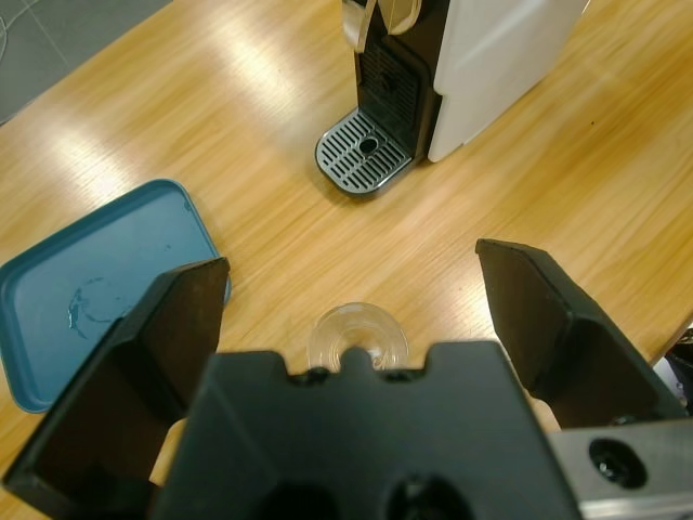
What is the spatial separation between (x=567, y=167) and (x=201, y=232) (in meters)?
0.387

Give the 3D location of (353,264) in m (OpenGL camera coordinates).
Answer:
(0.000, 0.016, -0.322)

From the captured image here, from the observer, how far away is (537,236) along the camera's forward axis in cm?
31.7

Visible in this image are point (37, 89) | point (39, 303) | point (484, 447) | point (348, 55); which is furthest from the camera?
point (37, 89)

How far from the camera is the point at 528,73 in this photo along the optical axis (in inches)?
12.32

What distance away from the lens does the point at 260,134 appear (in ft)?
1.199

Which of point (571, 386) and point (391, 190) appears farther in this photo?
point (391, 190)

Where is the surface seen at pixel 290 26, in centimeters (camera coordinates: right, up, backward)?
(-7.9, 31.9, -40.1)

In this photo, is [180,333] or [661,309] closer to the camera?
[180,333]

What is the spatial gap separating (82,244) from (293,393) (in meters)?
0.411

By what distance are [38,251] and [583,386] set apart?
477 mm

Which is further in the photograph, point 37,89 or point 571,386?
point 37,89

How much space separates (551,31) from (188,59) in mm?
403

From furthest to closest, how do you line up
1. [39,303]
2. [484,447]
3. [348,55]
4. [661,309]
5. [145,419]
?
1. [348,55]
2. [39,303]
3. [661,309]
4. [145,419]
5. [484,447]

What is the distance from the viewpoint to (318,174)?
34.8 centimetres

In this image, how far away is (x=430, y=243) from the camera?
1.058ft

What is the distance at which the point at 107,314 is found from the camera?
323 millimetres

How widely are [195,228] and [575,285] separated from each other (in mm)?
347

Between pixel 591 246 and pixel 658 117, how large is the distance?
0.179 metres

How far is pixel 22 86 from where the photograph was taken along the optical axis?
1398 millimetres

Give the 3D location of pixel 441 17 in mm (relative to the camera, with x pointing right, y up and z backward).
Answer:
(51, 154, -186)

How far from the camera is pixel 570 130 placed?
1.122ft

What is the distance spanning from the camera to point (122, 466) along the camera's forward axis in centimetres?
6.8
